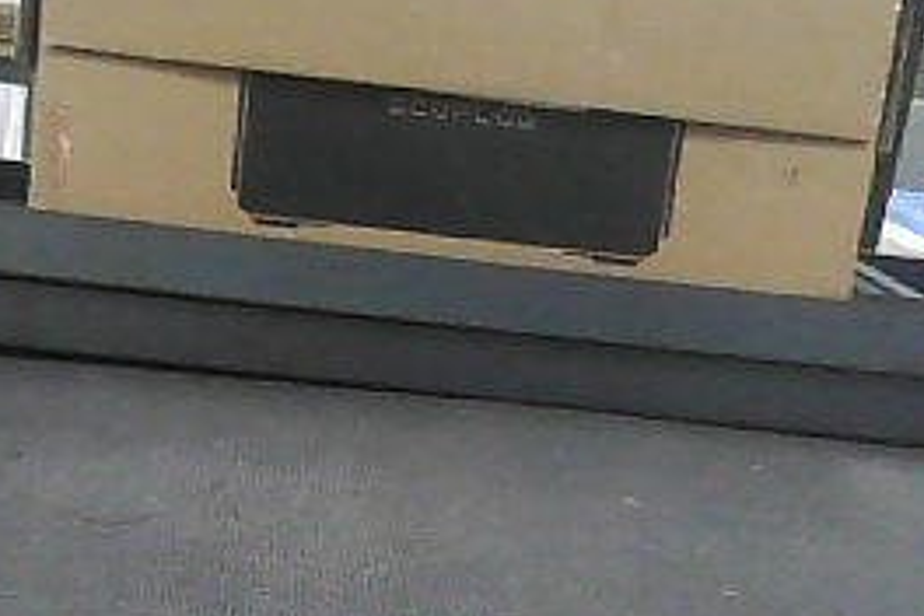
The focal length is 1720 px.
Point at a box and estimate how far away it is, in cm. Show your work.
Location: (544, 57)
Opposite edges: (33, 0), (881, 99)
Size in pixels = √((881 − 33)² + (99 − 0)²) = 854 px
Physical size ≈ 45.3 cm
Distance from the camera = focal length × physical size / size in pixels = 1720 × 45.3 / 854 = 91.2 cm
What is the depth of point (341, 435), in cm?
85.5
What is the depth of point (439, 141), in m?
0.924
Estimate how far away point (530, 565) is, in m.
0.707
